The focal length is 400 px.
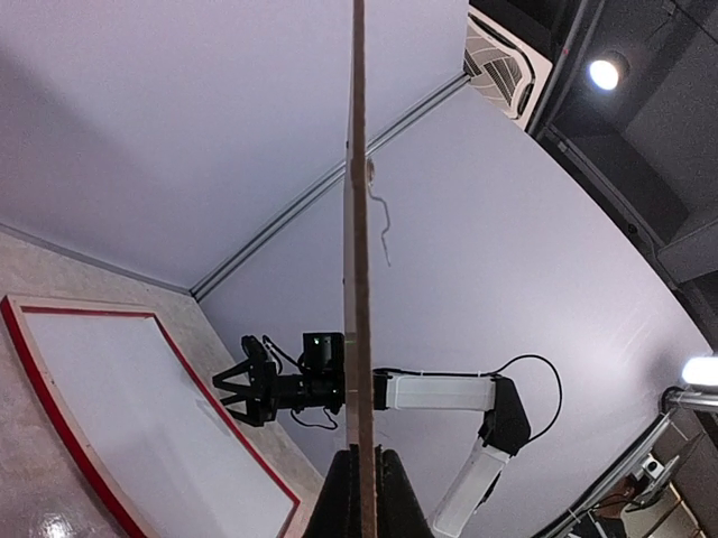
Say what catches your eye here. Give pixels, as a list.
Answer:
- board (357,224)

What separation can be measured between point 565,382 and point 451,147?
2.136 ft

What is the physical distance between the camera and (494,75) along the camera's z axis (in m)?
2.423

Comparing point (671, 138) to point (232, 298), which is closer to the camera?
point (232, 298)

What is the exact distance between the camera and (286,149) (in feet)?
2.570

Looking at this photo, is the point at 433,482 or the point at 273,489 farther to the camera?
the point at 433,482

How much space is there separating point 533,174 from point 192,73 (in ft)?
2.682

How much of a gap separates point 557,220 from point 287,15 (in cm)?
75.9

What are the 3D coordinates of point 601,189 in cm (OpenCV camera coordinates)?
(184.9, -61.0, 260.7)

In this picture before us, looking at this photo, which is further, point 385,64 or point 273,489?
point 385,64

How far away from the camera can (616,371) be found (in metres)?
0.790

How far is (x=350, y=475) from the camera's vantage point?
77 mm

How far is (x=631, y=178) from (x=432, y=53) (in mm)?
2604

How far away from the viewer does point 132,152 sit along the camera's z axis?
509 mm

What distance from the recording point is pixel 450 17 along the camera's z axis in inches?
29.94

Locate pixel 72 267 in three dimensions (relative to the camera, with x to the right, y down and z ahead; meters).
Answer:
(-0.445, -0.004, 0.502)

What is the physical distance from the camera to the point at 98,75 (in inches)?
14.55

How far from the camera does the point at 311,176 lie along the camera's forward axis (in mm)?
942
